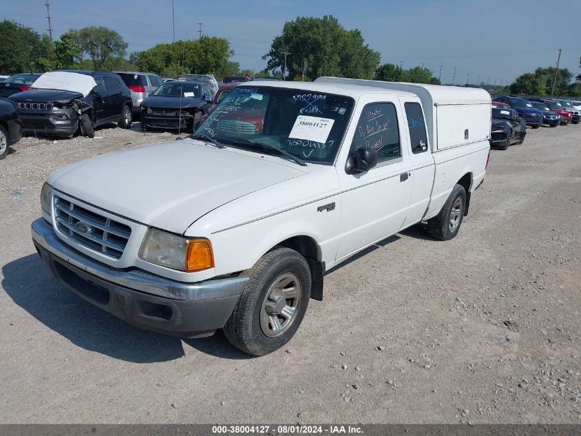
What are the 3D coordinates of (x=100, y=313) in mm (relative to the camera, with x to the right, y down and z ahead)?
(-1570, 792, 4068)

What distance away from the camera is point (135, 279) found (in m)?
3.04

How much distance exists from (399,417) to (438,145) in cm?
334

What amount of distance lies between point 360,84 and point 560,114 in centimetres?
3136

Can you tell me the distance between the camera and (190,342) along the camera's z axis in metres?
3.83

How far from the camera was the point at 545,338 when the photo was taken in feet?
13.8

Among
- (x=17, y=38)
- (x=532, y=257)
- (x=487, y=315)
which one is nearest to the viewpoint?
(x=487, y=315)

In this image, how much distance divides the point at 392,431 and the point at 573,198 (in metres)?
8.77

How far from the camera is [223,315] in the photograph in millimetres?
3192

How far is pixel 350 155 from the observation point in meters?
4.12

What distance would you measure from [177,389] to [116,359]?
1.85ft

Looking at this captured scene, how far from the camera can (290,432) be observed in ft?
9.66

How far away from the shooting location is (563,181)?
39.0 feet

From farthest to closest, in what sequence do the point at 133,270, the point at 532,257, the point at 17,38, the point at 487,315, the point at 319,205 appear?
the point at 17,38, the point at 532,257, the point at 487,315, the point at 319,205, the point at 133,270

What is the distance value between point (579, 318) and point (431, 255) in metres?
1.81

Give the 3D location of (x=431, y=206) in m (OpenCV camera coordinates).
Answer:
(1.65, -0.13, 5.74)

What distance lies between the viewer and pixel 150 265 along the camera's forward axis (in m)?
3.04

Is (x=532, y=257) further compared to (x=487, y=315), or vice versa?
(x=532, y=257)

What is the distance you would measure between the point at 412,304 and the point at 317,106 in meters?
2.08

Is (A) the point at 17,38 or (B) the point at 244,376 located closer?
(B) the point at 244,376

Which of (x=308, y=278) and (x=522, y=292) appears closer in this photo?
(x=308, y=278)

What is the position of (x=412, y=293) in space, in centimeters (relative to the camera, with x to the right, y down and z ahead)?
(123, 76, 496)

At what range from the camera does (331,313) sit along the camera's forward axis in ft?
14.5
